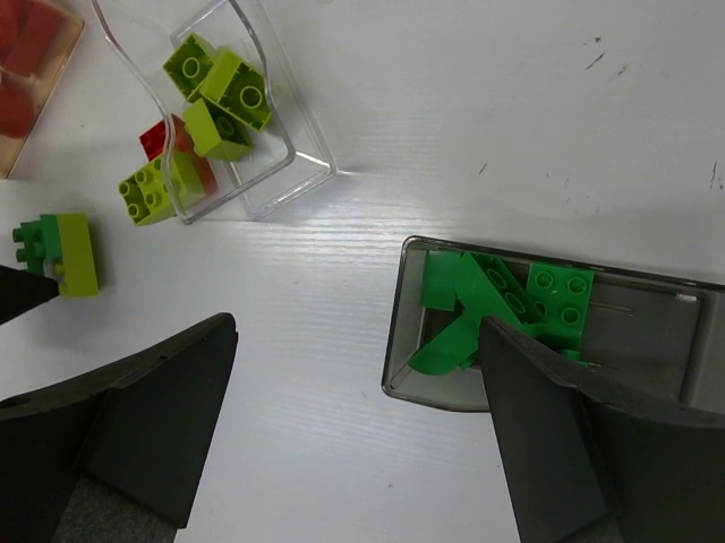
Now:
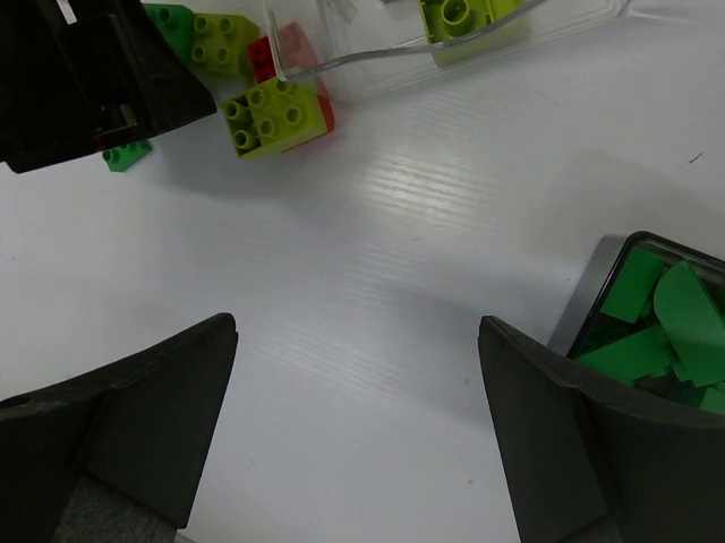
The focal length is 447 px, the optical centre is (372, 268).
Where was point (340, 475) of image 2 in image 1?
[284, 506]
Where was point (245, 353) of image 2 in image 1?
hidden
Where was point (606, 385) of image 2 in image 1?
on the gripper
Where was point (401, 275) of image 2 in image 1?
[291, 315]
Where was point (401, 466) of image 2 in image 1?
[331, 485]
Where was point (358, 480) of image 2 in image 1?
[299, 507]
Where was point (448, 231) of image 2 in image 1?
[317, 270]
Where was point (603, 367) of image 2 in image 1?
[441, 352]
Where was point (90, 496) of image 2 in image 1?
on the gripper
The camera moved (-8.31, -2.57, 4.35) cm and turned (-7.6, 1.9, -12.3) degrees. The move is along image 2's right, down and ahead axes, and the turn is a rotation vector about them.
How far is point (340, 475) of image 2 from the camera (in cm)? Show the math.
Match in image 1: (284, 506)
Lens distortion: small
With the camera's turn undone = (284, 506) rotated by (7.6, -1.9, 12.3) degrees = (234, 413)
Parallax in x = 234 - 340 = -106 px
Pixels from centre = 234 - 372 = -138 px
Depth = (focal length * move right - pixels from centre * move ahead) / parallax = (447 * (-8.31) - (-138) * 4.35) / (-106) = (-3714.57 - (-600.3)) / (-106) = -3114.27 / (-106) = 29.4 cm
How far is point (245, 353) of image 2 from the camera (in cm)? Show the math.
Match in image 1: hidden, so can't triangulate
Depth by eye ≈ 29.6 cm
